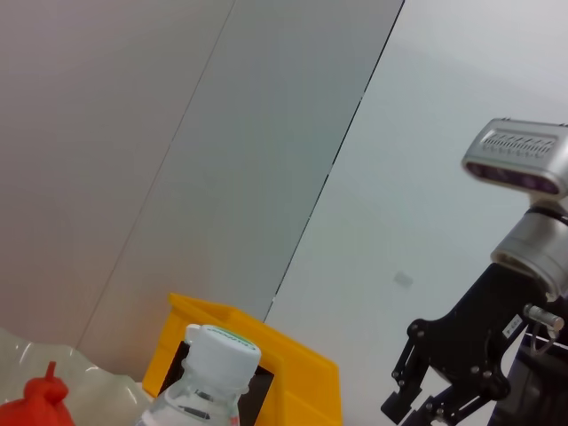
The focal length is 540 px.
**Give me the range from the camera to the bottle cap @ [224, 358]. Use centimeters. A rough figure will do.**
about 23 centimeters

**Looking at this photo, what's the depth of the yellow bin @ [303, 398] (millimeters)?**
about 671 millimeters

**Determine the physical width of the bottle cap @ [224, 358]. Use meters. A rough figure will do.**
about 0.03 meters

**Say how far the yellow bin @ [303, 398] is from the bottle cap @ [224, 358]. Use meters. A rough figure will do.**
about 0.47 meters

